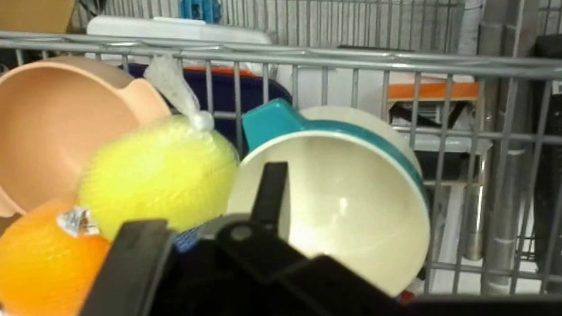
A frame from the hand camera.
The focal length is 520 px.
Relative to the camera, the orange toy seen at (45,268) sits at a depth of 0.295 metres.
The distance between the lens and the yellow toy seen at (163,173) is 0.275 metres.
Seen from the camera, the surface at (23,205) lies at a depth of 0.371 metres.
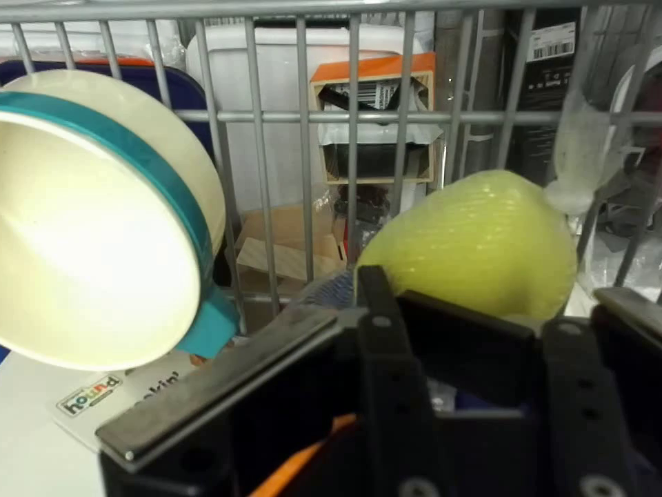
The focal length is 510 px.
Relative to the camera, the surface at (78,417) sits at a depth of 0.238 metres.
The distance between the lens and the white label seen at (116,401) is 0.246 metres.
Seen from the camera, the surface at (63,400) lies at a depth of 0.247 metres.
